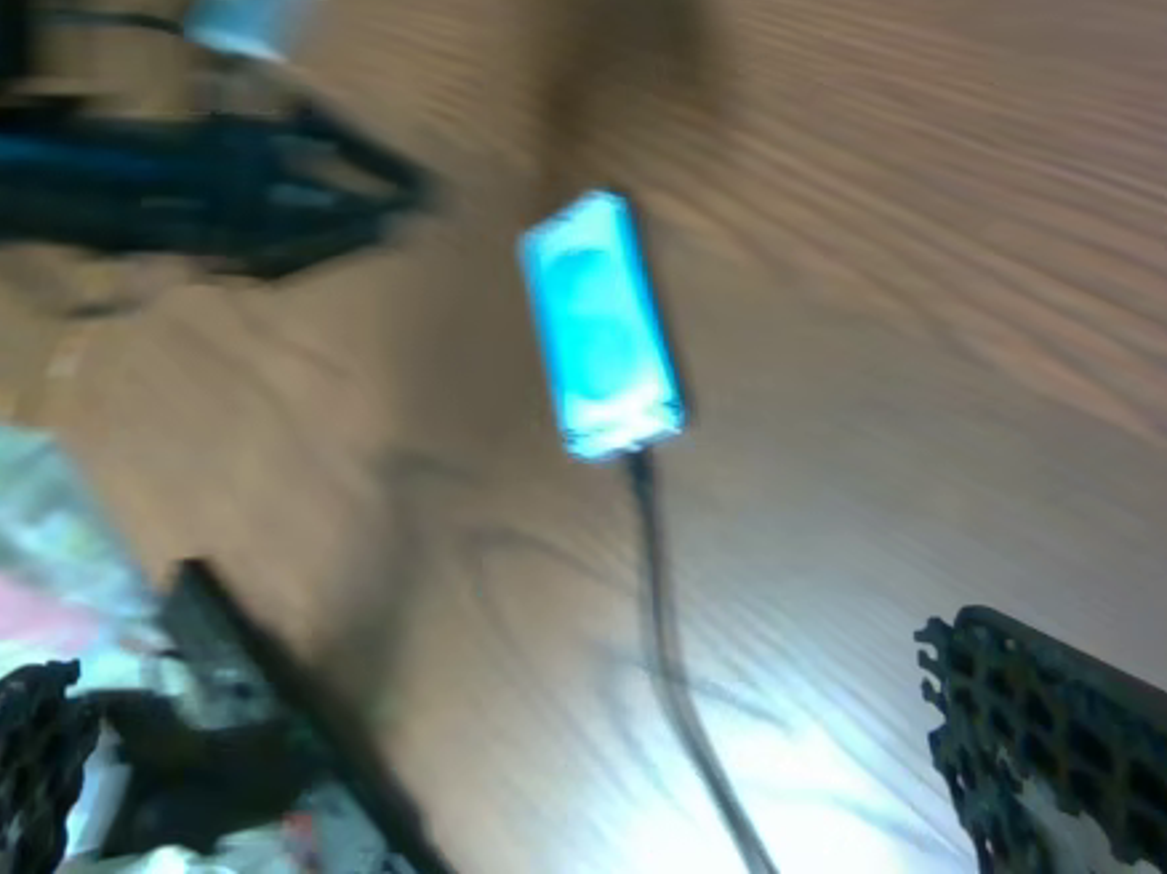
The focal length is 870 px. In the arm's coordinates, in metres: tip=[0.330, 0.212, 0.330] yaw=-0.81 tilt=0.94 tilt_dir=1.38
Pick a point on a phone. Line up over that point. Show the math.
Phone: pixel (579, 251)
Where the gripper would land: (995, 666)
Error right in the image ≈ -0.177 m
Error up in the image ≈ 0.228 m
Image right, in the arm's axes = (cos(yaw), sin(yaw)) = (cos(-0.81), sin(-0.81)) = (0.689, -0.724)
Image up, in the arm's axes = (-sin(yaw), cos(yaw)) = (0.724, 0.689)
Move = error right × image right + error up × image up = -0.177 × (0.689, -0.724) + 0.228 × (0.724, 0.689) = (0.043, 0.285) m
New position = tip + move = (0.330, 0.212) + (0.043, 0.285) = (0.373, 0.497) m
Distance to move = √(0.043² + 0.285²) = 0.288 m
Lined up to begin with (within 0.02 m)? 0.288 ≥ 0.02, so no
